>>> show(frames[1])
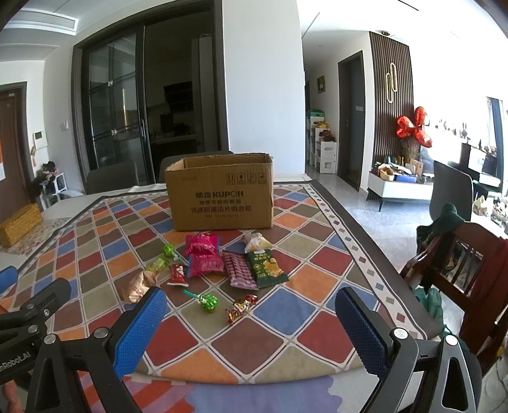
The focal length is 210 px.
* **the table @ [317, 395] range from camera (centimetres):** 14.6
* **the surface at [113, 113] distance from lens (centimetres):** 154.0
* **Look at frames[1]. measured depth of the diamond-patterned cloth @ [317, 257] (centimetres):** 37.7
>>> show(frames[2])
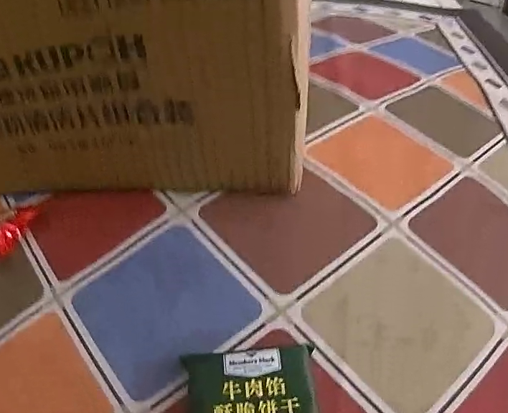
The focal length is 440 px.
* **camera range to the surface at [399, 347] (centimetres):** 16.7
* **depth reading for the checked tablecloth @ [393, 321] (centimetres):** 17.6
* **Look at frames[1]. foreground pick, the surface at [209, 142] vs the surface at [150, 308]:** surface at [150, 308]
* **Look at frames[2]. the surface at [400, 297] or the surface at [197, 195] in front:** surface at [400, 297]
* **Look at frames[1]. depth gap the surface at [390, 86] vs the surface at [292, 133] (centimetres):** 33.9
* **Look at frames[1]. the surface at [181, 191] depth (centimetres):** 44.1
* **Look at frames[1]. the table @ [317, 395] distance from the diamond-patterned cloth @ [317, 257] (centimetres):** 25.6
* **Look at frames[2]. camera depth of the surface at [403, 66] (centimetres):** 34.3
